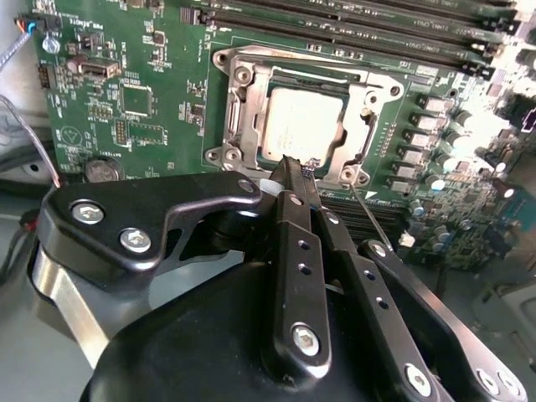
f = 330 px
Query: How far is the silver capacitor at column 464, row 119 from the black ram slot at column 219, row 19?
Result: Roughly 14.1 centimetres.
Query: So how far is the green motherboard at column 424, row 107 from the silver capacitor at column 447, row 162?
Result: Roughly 3.9 centimetres.
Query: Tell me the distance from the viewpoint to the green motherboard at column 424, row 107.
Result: Roughly 17.8 centimetres.
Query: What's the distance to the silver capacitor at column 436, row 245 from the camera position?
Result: Roughly 22.9 centimetres.
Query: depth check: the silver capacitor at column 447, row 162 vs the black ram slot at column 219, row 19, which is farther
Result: The silver capacitor.
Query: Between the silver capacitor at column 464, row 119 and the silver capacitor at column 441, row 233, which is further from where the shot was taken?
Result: The silver capacitor at column 441, row 233.
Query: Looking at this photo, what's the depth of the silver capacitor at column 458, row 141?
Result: Roughly 18.7 centimetres.
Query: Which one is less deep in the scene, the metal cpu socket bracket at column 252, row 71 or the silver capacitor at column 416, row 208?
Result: The metal cpu socket bracket.
